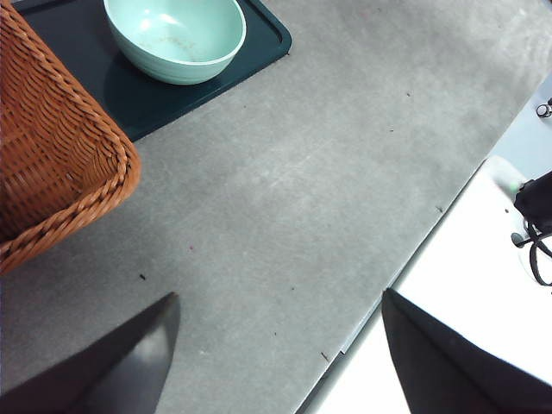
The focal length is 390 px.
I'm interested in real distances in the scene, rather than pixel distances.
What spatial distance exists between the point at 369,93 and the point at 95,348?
0.451m

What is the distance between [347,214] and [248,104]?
15.1cm

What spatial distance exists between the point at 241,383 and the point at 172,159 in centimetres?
19.4

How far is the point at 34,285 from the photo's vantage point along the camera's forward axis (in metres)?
0.271

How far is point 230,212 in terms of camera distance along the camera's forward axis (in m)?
0.346

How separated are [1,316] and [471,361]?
0.287 meters

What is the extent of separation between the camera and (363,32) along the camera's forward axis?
52.4 centimetres

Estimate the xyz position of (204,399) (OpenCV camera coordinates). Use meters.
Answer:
(-0.055, 0.137, 0.280)

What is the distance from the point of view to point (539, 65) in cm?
66.1

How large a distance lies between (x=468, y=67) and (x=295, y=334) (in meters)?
0.481

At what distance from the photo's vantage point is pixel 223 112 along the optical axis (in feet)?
1.277

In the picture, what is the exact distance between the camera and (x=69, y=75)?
0.279m

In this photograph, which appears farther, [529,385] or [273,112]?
[273,112]

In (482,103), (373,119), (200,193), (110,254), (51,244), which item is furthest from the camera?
(482,103)

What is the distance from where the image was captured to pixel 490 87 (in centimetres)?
57.8

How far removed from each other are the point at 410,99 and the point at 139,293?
39.6 centimetres

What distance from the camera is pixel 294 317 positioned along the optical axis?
0.328m

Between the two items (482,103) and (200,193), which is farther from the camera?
(482,103)

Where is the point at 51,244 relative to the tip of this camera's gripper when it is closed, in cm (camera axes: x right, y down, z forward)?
(-13.7, -0.8, 10.9)

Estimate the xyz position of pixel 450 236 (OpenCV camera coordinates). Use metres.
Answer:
(0.182, 0.032, 0.427)

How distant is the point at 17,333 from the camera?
256 millimetres

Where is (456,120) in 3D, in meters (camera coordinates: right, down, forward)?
(0.229, -0.115, 0.517)

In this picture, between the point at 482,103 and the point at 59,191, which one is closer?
the point at 59,191

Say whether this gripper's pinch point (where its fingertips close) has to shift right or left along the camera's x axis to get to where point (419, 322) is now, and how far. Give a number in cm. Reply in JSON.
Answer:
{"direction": "right", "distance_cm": 3.3}

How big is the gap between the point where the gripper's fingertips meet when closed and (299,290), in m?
0.221

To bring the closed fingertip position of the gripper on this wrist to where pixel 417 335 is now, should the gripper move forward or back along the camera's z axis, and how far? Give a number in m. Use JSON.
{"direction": "back", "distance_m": 0.030}

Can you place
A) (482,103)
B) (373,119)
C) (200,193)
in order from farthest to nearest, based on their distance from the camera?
(482,103) → (373,119) → (200,193)
